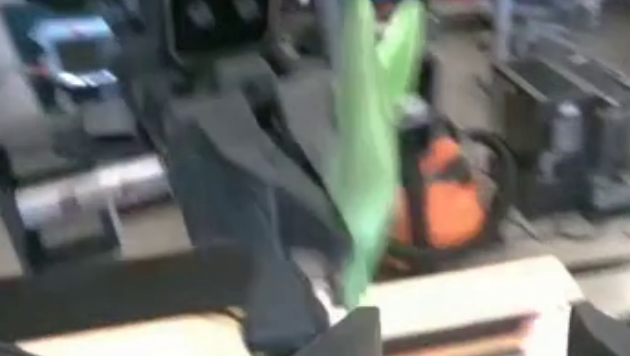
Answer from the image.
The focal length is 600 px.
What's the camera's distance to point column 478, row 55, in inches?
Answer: 152.0 inches.
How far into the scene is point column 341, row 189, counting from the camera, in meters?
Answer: 0.186 meters.
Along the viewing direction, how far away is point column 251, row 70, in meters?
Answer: 0.243 meters.
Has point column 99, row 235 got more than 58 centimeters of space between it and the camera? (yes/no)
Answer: No.
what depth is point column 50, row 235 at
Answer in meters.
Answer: 0.222 meters.
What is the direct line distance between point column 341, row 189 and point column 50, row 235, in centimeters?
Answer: 10.7 centimeters.
